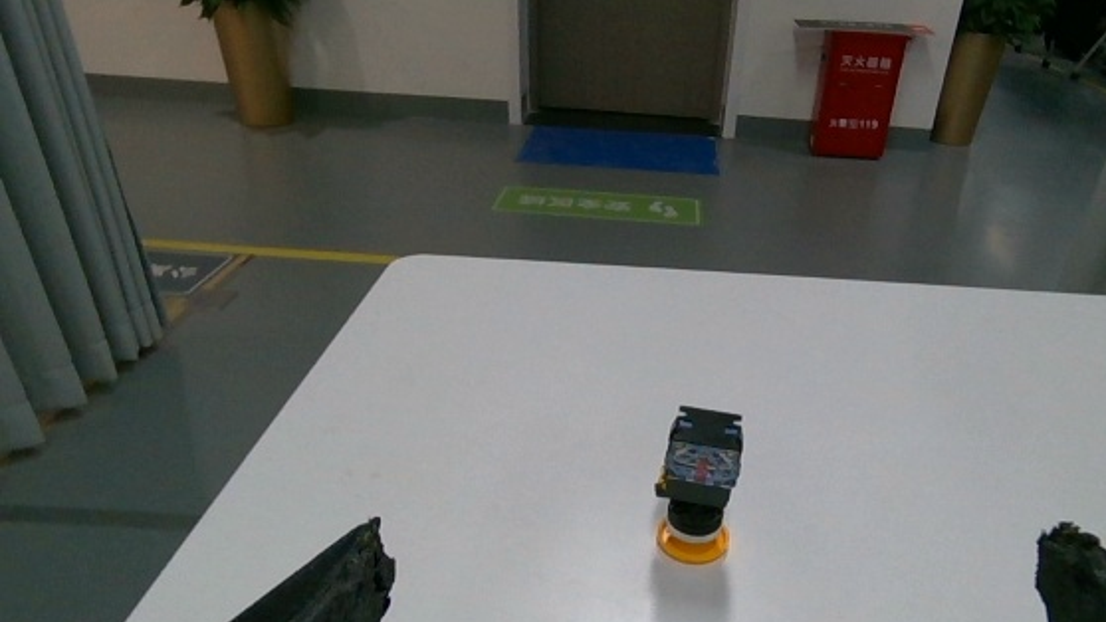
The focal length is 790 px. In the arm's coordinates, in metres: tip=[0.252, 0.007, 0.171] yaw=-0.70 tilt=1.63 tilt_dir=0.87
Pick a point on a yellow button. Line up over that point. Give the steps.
Yellow button: at (694, 478)
Where the gripper would land: below the picture
Offset right in the picture: about 0.023 m
Offset up in the picture: about 0.224 m
Picture right, in the arm's axes = (cos(yaw), sin(yaw)) = (cos(-0.70), sin(-0.70)) = (0.765, -0.644)
Picture up, in the arm's axes = (-sin(yaw), cos(yaw)) = (0.644, 0.765)
Move = offset right * picture right + offset up * picture up = 0.023 * (0.765, -0.644) + 0.224 * (0.644, 0.765) = (0.162, 0.157) m
New position = tip + move = (0.252, 0.007) + (0.162, 0.157) = (0.414, 0.164) m
Length of the move = sqrt(0.162^2 + 0.157^2) = 0.226 m
Already lined up (within 0.02 m)? 0.226 >= 0.02, so no
